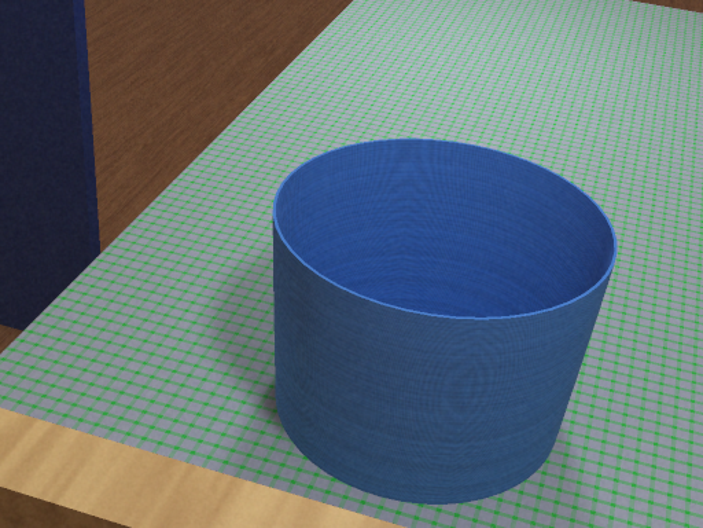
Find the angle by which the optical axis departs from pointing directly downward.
around 57 deg
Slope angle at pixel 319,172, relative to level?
around 88 deg
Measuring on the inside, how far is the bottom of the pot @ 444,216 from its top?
around 0.173 meters
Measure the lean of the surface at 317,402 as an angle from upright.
around 3 deg
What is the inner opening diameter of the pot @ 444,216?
around 0.250 meters
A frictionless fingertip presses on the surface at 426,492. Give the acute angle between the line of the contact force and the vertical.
around 87 deg
